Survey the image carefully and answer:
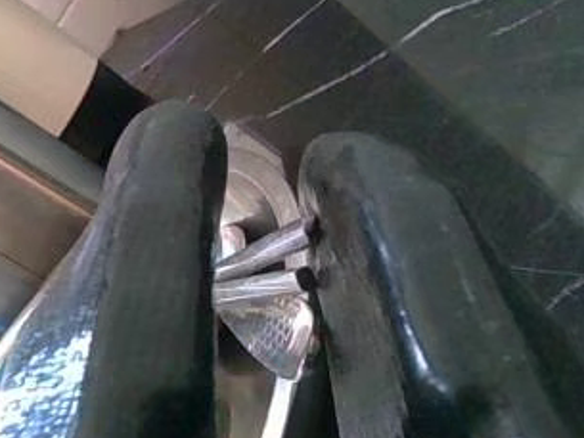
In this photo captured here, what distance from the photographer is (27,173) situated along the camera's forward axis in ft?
0.971

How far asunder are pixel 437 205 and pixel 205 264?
0.024 metres

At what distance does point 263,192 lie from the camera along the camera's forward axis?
21.2 centimetres

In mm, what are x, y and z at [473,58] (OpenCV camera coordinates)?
(48, -43, 207)

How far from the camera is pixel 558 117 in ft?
0.566

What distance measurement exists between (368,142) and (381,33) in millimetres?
171

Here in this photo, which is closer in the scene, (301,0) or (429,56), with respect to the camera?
(429,56)

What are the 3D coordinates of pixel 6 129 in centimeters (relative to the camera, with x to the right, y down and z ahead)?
(-11.4, -3.6, 29.4)

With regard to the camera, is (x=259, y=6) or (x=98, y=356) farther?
(x=259, y=6)

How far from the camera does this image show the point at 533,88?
0.601ft

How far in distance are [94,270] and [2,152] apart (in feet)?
0.815

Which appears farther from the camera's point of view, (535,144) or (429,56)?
(429,56)

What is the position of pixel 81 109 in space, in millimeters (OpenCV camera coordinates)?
(-109, -56, 382)

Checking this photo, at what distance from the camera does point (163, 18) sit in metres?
0.501

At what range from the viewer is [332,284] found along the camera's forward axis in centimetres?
8.5

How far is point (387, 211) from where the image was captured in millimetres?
77

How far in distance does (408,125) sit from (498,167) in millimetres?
40

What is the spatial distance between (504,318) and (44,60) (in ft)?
1.169

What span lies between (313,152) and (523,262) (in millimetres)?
76

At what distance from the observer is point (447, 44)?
0.722 ft

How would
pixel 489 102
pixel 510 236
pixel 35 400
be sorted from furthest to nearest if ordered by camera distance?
pixel 489 102, pixel 510 236, pixel 35 400

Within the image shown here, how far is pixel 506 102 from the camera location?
0.188 m

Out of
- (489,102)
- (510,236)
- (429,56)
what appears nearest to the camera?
(510,236)
